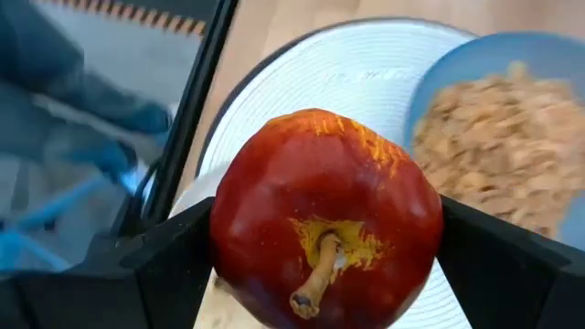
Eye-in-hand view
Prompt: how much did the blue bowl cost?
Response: Can't tell from the photo

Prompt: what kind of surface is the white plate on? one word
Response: table

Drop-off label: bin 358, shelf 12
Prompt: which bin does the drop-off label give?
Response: bin 358

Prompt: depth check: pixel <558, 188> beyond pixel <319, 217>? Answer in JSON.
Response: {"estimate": true}

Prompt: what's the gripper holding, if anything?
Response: It's holding a red apple between its black fingers.

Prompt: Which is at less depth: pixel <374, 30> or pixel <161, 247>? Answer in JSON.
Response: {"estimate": "pixel <161, 247>"}

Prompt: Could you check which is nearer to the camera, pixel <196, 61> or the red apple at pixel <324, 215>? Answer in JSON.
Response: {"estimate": "red apple at pixel <324, 215>"}

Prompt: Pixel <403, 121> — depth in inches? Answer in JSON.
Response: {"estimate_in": 11.5}

